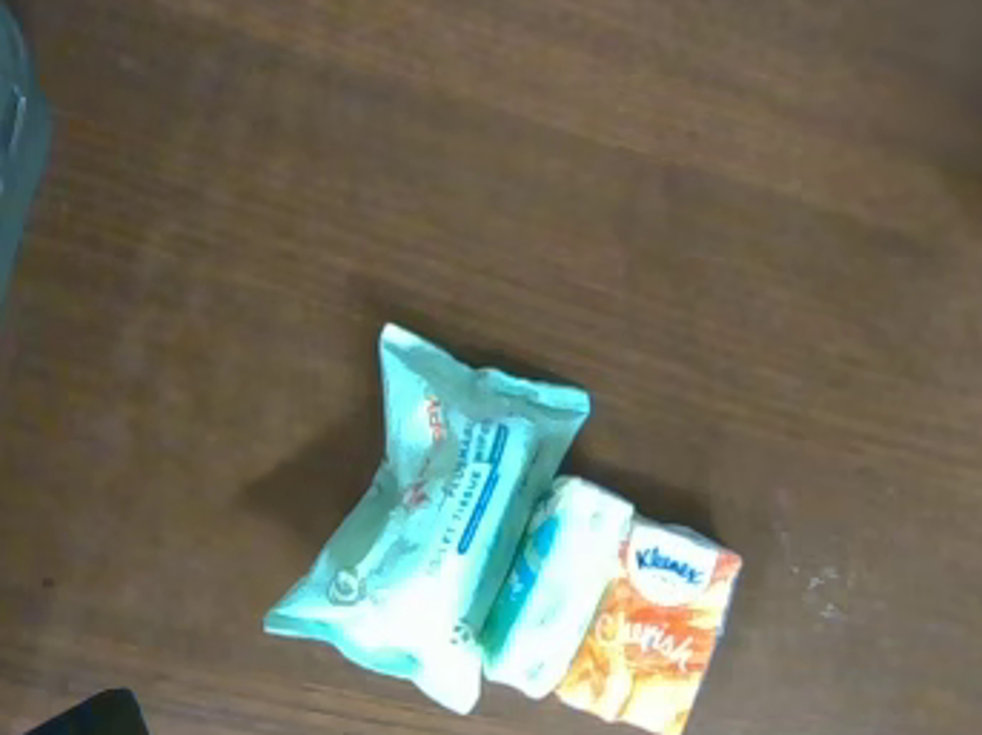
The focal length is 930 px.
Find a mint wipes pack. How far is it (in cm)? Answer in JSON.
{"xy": [393, 596], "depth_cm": 32.0}
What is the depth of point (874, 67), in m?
0.41
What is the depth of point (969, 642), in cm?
39.5
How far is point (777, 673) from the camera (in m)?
0.38
